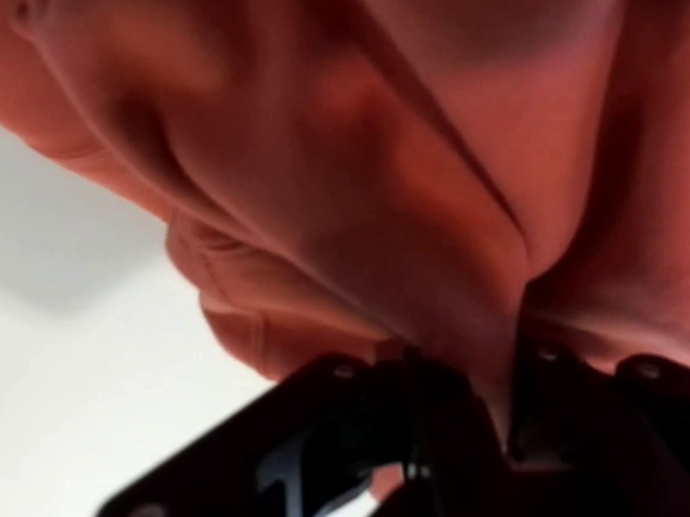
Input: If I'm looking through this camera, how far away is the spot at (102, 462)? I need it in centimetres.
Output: About 38.3 centimeters
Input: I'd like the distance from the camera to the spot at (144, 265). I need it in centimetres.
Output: About 28.3 centimeters
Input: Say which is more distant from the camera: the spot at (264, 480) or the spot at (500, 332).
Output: The spot at (500, 332)
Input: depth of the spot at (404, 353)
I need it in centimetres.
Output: About 13.0 centimeters
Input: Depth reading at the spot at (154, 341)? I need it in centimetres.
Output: About 31.7 centimeters
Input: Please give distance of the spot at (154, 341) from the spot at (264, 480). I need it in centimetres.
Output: About 23.9 centimeters
